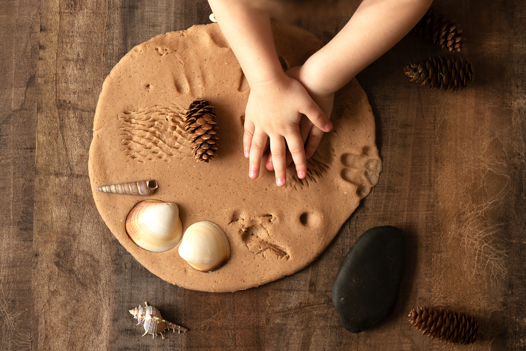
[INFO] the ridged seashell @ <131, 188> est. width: 1.4 centimetres
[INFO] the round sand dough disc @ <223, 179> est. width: 29.7 centimetres
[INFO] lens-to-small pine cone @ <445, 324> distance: 45.5 centimetres
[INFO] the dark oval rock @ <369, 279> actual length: 12.0 centimetres
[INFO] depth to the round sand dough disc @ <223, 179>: 45.0 centimetres
